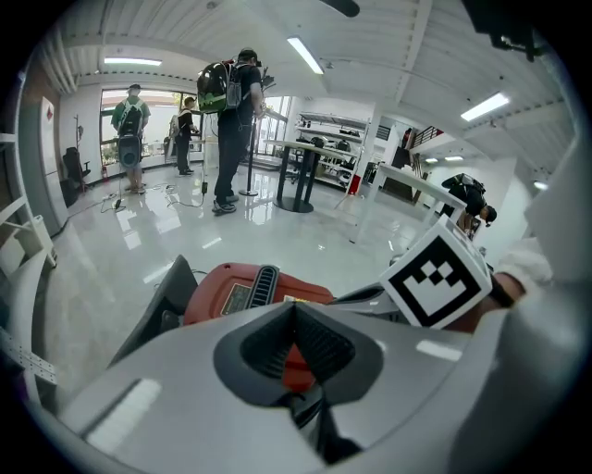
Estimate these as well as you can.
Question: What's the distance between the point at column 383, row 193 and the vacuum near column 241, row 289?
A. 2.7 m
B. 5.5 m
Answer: B

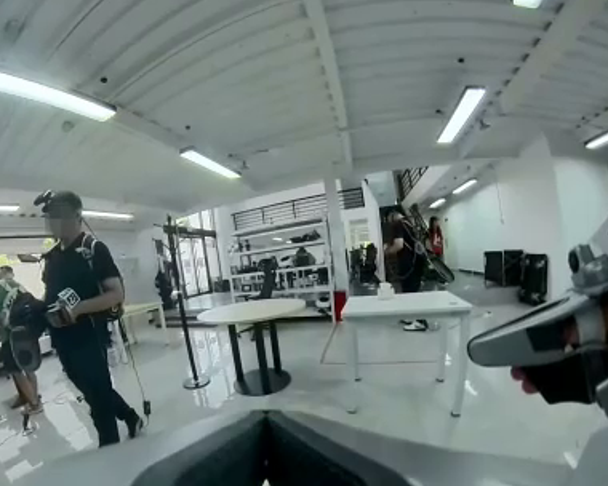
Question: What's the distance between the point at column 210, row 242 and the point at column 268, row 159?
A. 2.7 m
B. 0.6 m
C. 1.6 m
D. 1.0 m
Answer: A

